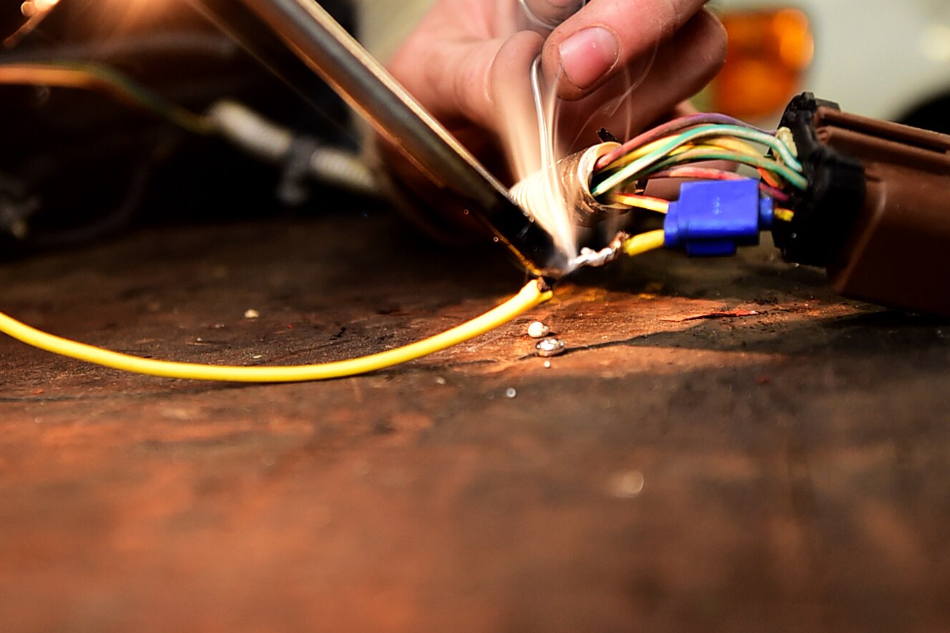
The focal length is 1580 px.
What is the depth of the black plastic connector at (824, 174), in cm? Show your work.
Edge pixels: (824, 100), (812, 265)
True size ≈ 2.9 cm
Size in pixels = √((824 - 812)² + (265 - 100)²) = 165 px
Depth = focal length · true size / size in pixels = 1580 · 2.9 / 165 = 27.8 cm
